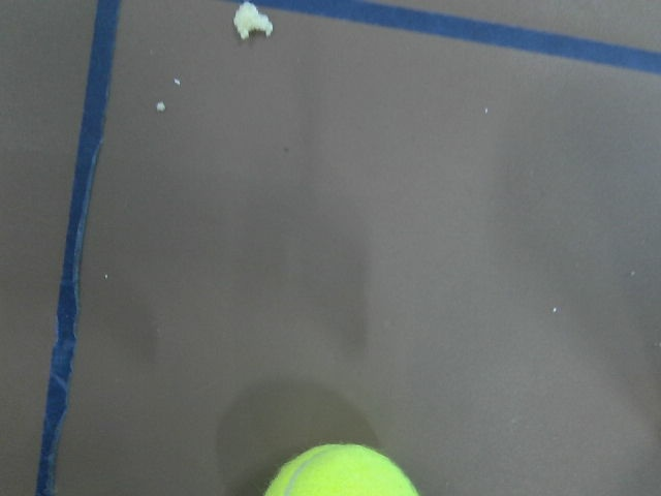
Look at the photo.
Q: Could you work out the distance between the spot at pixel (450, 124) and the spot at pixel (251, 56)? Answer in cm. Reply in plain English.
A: In the real scene, the spot at pixel (450, 124) and the spot at pixel (251, 56) are separated by 9.3 cm, point to point.
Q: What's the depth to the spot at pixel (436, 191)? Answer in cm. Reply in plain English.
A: The distance from the camera to the spot at pixel (436, 191) is 21.7 cm.
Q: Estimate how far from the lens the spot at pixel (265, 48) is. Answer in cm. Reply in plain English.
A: The estimated depth of the spot at pixel (265, 48) from the camera is 21.1 cm.
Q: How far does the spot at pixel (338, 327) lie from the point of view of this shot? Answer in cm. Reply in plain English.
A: The camera is separated from the spot at pixel (338, 327) by 21.8 cm.
